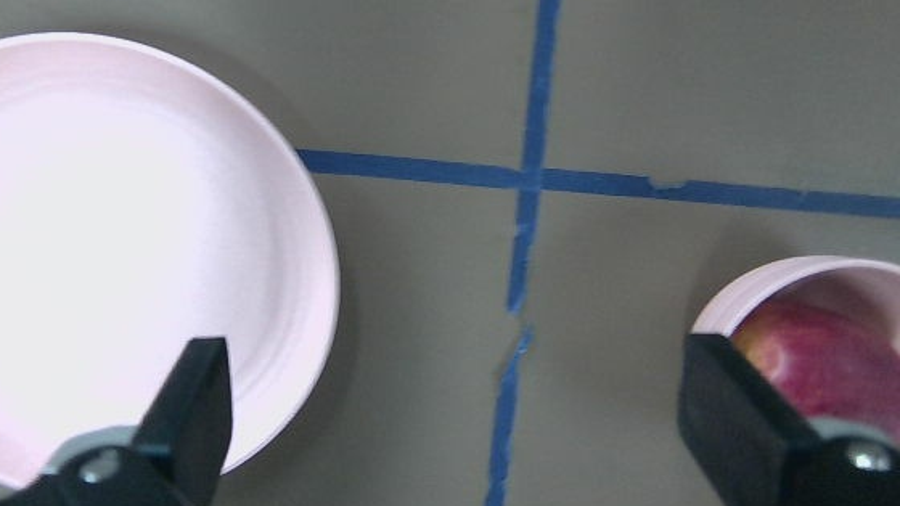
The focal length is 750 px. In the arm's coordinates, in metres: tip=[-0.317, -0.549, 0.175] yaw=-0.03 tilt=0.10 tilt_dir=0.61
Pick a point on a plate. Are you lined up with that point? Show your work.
Plate: pixel (87, 208)
Going straight down, the gripper lands at: (401, 207)
Gap right in the picture ≈ -0.133 m
Gap up in the picture ≈ 0.005 m
Picture right, in the arm's axes = (cos(yaw), sin(yaw)) = (cos(-0.03), sin(-0.03)) = (1.000, -0.030)
Picture up, in the arm's axes = (-sin(yaw), cos(yaw)) = (0.030, 1.000)
Move = gap right × picture right + gap up × picture up = -0.133 × (1.000, -0.030) + 0.005 × (0.030, 1.000) = (-0.133, 0.009) m
New position = tip + move = (-0.317, -0.549) + (-0.133, 0.009) = (-0.450, -0.540) m
Length of the move = √((-0.133)² + 0.009²) = 0.133 m
Lined up (within 0.02 m)? 0.133 ≥ 0.02, so no
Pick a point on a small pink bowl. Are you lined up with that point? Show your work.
Small pink bowl: pixel (859, 288)
Going straight down, the gripper lands at: (401, 207)
Gap right in the picture ≈ 0.198 m
Gap up in the picture ≈ -0.038 m
Picture right, in the arm's axes = (cos(yaw), sin(yaw)) = (cos(-0.03), sin(-0.03)) = (1.000, -0.030)
Picture up, in the arm's axes = (-sin(yaw), cos(yaw)) = (0.030, 1.000)
Move = gap right × picture right + gap up × picture up = 0.198 × (1.000, -0.030) + (-0.038) × (0.030, 1.000) = (0.197, -0.044) m
New position = tip + move = (-0.317, -0.549) + (0.197, -0.044) = (-0.120, -0.593) m
Length of the move = √(0.197² + (-0.044)²) = 0.202 m
Lined up (within 0.02 m)? 0.202 ≥ 0.02, so no
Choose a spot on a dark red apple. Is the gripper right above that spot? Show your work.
Dark red apple: pixel (830, 365)
Going straight down, the gripper lands at: (401, 207)
Gap right in the picture ≈ 0.162 m
Gap up in the picture ≈ -0.056 m
Picture right, in the arm's axes = (cos(yaw), sin(yaw)) = (cos(-0.03), sin(-0.03)) = (1.000, -0.030)
Picture up, in the arm's axes = (-sin(yaw), cos(yaw)) = (0.030, 1.000)
Move = gap right × picture right + gap up × picture up = 0.162 × (1.000, -0.030) + (-0.056) × (0.030, 1.000) = (0.160, -0.061) m
New position = tip + move = (-0.317, -0.549) + (0.160, -0.061) = (-0.157, -0.610) m
Length of the move = √(0.160² + (-0.061)²) = 0.171 m
Lined up (within 0.02 m)? 0.171 ≥ 0.02, so no
